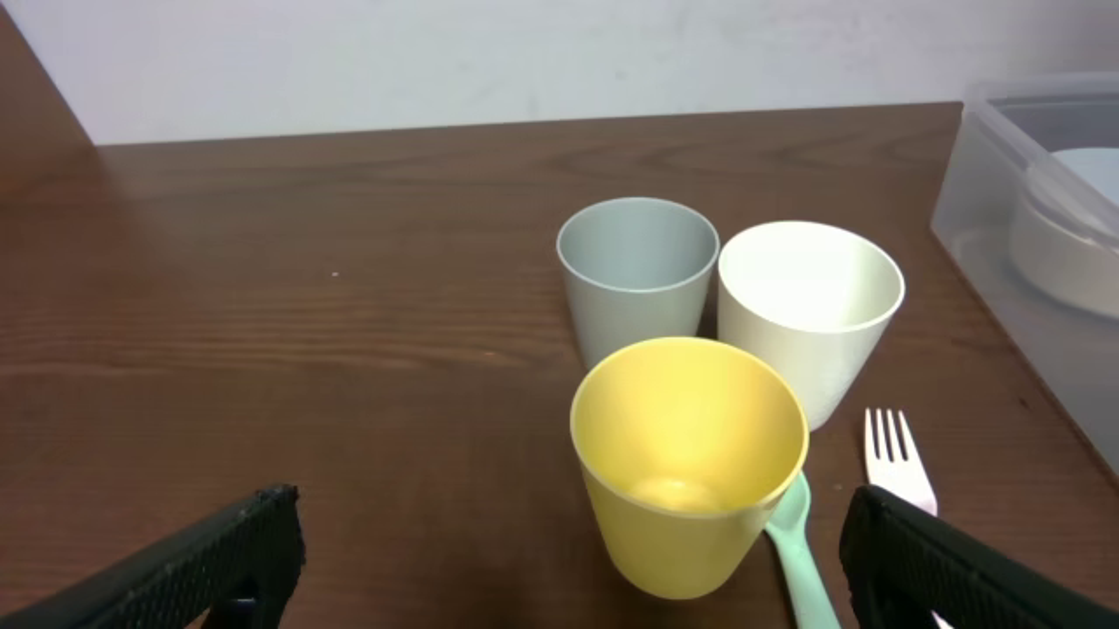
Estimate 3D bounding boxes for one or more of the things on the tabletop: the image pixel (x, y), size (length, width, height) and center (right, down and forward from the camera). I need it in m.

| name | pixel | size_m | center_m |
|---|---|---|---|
| yellow cup | [686, 448] | [0.075, 0.072, 0.082] | [0.046, 0.065, 0.216] |

